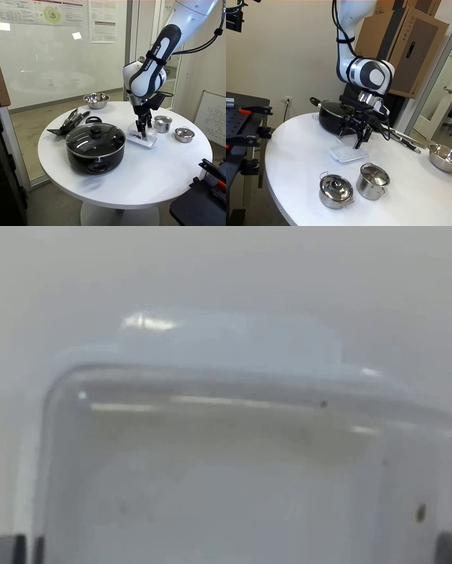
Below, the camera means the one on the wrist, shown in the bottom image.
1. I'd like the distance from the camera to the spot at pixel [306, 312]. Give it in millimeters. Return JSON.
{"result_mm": 242}
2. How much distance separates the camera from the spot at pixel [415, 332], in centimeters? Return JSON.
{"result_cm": 24.5}
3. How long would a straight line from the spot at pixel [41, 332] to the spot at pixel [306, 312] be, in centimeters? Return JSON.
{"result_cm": 7.7}
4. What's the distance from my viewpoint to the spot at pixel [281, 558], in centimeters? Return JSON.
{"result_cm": 18.2}
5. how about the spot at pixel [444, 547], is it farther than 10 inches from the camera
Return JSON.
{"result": false}
